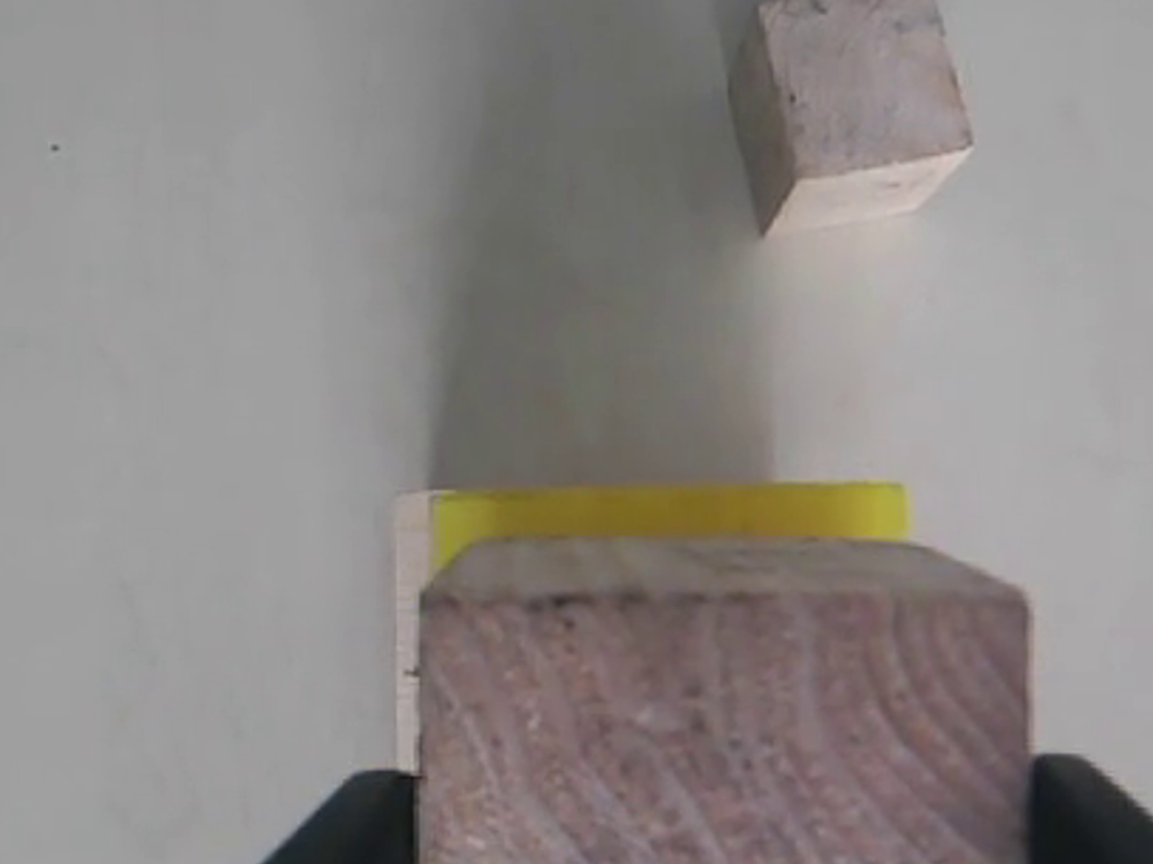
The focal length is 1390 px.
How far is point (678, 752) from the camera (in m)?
0.102
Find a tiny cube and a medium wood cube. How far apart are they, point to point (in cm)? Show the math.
Tiny cube: pixel (848, 97), depth ~ 29.0 cm
Medium wood cube: pixel (664, 854), depth ~ 10.4 cm
Offset across the image ~ 11.3 cm
Depth offset = 29.0 - 10.4 = 18.6 cm
Total distance = sqrt(offset across the image**2 + depth offset**2) = sqrt(11.3**2 + 18.6**2) = 21.8 cm
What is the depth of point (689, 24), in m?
0.332
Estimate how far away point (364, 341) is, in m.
0.311
